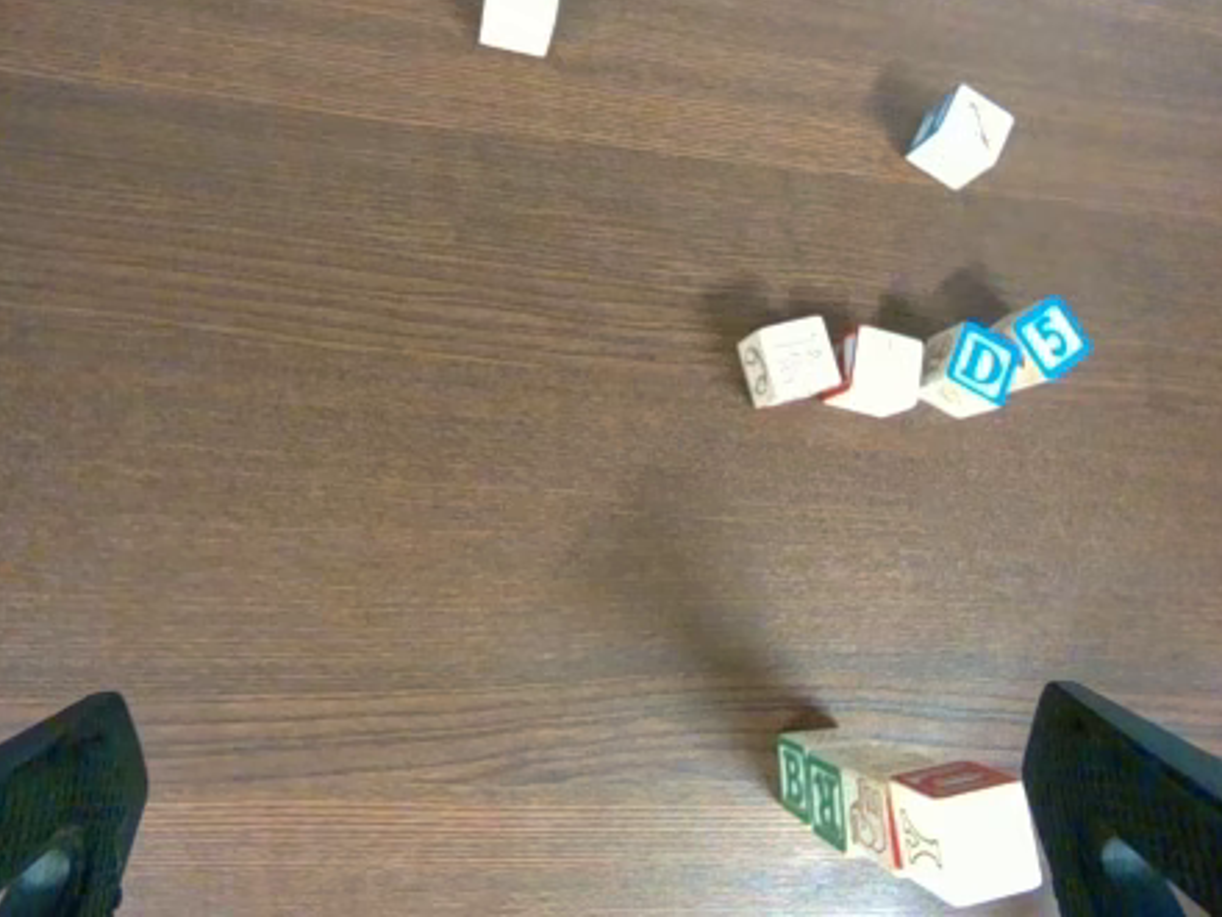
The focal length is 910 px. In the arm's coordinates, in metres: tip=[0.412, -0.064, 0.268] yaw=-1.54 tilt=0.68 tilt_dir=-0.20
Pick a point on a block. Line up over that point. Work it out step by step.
Block: pixel (956, 151)
Where the gripper would land: (459, 637)
Error right in the picture ≈ 0.221 m
Error up in the picture ≈ 0.223 m
Picture right, in the arm's axes = (cos(yaw), sin(yaw)) = (cos(-1.54), sin(-1.54)) = (0.031, -1.000)
Picture up, in the arm's axes = (-sin(yaw), cos(yaw)) = (1.000, 0.031)
Move = error right × picture right + error up × picture up = 0.221 × (0.031, -1.000) + 0.223 × (1.000, 0.031) = (0.230, -0.214) m
New position = tip + move = (0.412, -0.064) + (0.230, -0.214) = (0.642, -0.278) m
Length of the move = √(0.230² + (-0.214)²) = 0.314 m
Already lined up (within 0.02 m)? 0.314 ≥ 0.02, so no
